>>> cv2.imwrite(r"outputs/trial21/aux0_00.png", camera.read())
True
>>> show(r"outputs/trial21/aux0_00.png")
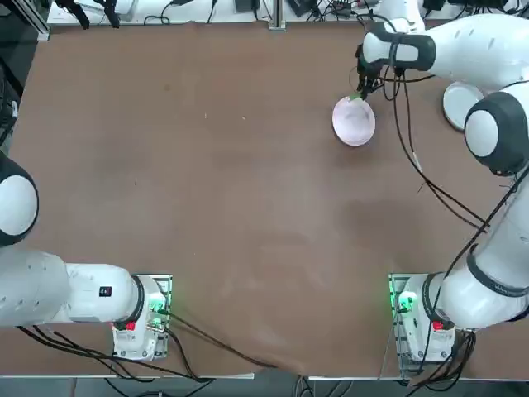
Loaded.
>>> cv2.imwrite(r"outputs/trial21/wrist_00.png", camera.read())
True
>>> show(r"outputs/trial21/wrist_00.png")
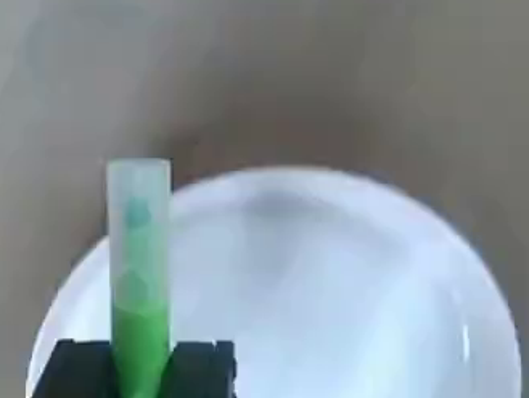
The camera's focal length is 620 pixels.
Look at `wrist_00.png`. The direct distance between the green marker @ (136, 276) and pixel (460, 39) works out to 0.165 metres.
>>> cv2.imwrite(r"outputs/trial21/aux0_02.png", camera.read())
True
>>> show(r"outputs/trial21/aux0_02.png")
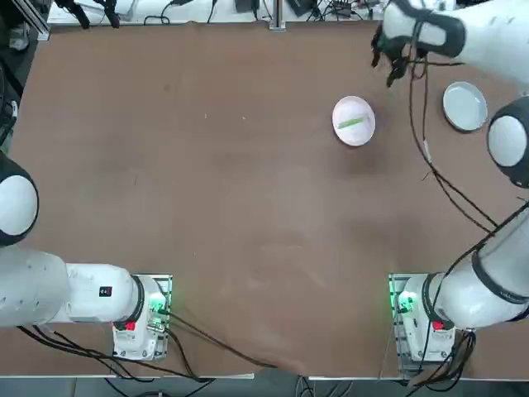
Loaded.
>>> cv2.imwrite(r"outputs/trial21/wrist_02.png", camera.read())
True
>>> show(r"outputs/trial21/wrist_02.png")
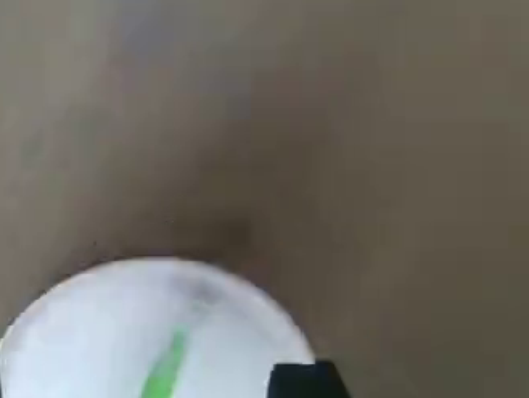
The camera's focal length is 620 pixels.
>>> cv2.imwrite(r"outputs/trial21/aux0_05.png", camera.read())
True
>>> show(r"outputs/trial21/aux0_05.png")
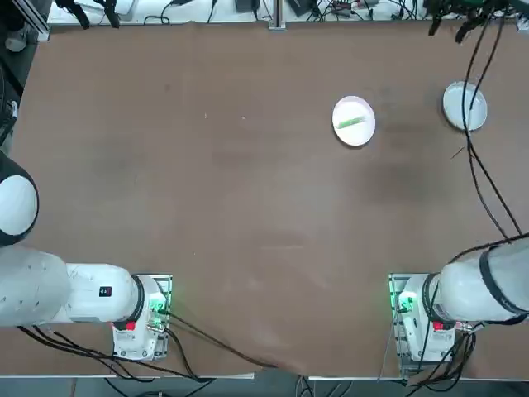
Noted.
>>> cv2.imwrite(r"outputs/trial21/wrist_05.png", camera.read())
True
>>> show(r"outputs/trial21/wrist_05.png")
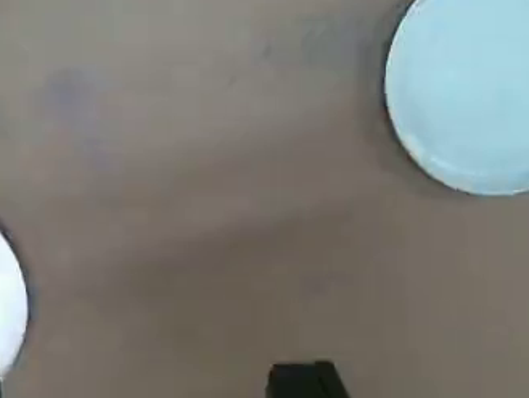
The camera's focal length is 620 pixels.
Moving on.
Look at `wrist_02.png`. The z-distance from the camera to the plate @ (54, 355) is 0.325 metres.
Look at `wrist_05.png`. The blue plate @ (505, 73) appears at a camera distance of 0.518 metres.
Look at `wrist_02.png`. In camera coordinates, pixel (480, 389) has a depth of 0.376 metres.
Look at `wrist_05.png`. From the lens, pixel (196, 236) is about 0.505 metres away.
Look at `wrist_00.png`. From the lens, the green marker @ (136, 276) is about 0.128 metres away.
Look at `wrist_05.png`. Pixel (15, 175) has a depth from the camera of 0.475 metres.
